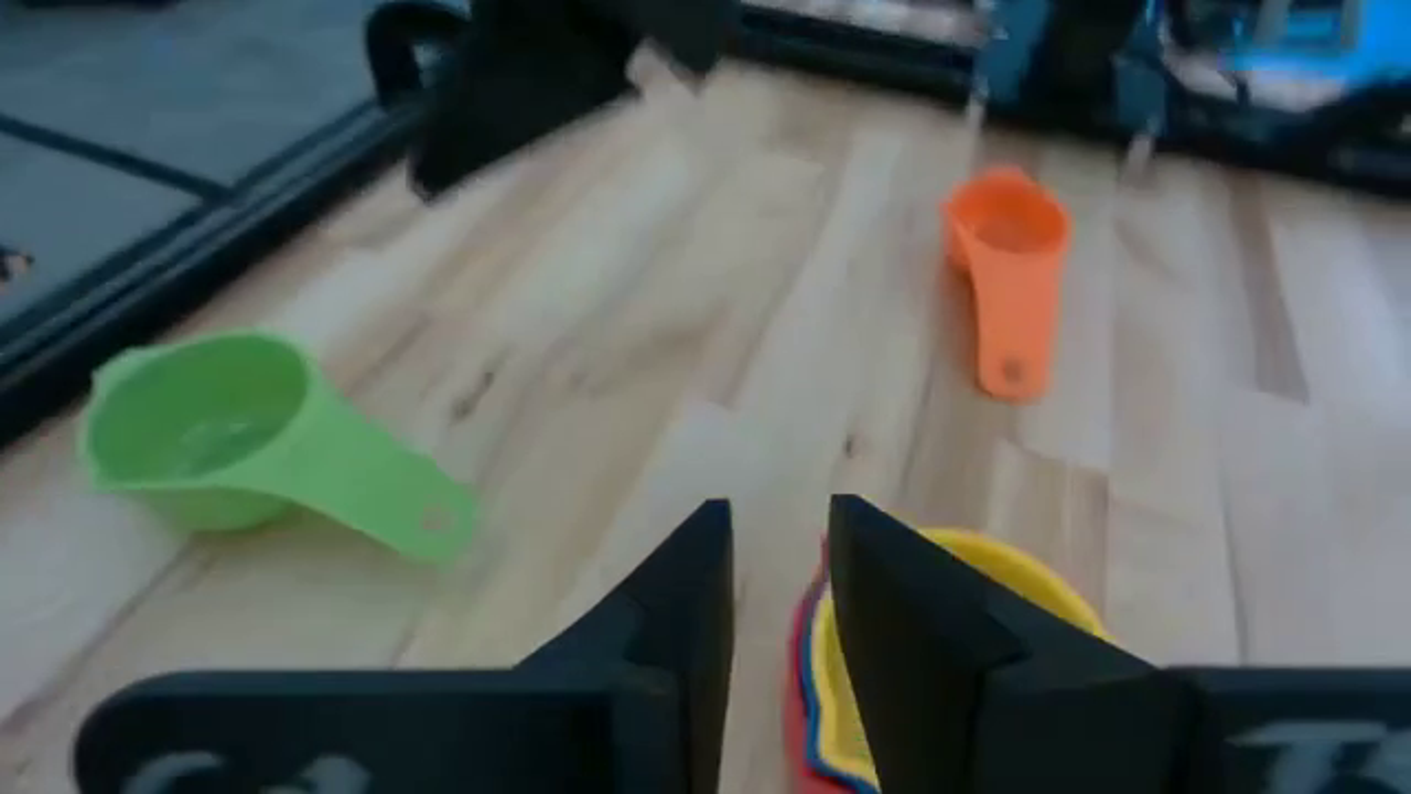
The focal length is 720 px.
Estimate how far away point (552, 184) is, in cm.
41.8
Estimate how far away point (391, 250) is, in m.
0.37
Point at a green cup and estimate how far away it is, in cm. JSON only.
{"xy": [223, 433], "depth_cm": 27.5}
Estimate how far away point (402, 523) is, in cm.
22.8
